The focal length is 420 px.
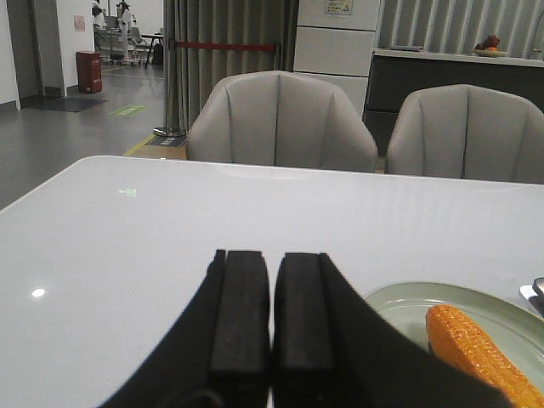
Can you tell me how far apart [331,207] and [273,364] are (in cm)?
61.6

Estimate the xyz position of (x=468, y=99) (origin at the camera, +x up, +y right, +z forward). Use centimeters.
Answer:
(24.1, 54.8, 117.4)

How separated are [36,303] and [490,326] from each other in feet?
1.456

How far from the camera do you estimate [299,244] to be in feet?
1.842

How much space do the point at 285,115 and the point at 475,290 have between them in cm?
79.5

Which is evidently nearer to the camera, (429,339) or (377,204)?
(429,339)

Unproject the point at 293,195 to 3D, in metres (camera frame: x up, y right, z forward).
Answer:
(-0.019, 0.037, 0.726)

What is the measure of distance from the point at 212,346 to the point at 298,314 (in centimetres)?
2.2

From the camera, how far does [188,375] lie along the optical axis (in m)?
0.067

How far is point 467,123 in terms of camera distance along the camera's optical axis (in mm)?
1169

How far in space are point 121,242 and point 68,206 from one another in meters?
0.149

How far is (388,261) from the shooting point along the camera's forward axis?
535mm

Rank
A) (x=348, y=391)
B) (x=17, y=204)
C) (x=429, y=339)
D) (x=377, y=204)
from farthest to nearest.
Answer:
(x=377, y=204) → (x=17, y=204) → (x=429, y=339) → (x=348, y=391)

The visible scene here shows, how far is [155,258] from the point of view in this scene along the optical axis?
502mm

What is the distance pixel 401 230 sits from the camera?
2.041ft

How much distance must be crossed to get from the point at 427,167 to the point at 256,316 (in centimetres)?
115.1

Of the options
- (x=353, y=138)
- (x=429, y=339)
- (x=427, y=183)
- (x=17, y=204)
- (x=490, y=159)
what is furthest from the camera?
(x=490, y=159)

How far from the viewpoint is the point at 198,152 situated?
1.022m

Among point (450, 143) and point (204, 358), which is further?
point (450, 143)

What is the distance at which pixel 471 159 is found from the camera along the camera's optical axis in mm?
1166

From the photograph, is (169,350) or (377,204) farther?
(377,204)

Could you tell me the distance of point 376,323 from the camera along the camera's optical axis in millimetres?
81

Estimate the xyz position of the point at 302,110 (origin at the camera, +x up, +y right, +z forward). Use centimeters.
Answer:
(20.4, 8.0, 113.3)
